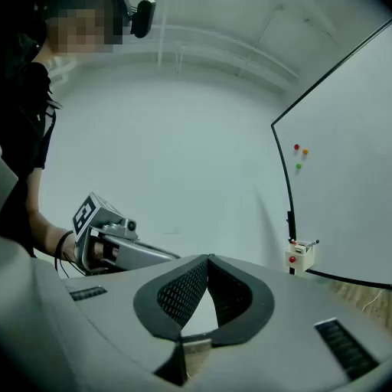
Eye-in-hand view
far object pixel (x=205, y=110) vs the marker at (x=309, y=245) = pixel (x=205, y=110)
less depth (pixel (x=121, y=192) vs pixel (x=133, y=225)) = pixel (x=133, y=225)
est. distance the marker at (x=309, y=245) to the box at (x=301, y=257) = 74mm
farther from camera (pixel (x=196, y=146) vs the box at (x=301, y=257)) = pixel (x=196, y=146)
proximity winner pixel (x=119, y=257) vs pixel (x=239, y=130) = pixel (x=119, y=257)
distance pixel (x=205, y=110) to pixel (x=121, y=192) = 1143mm
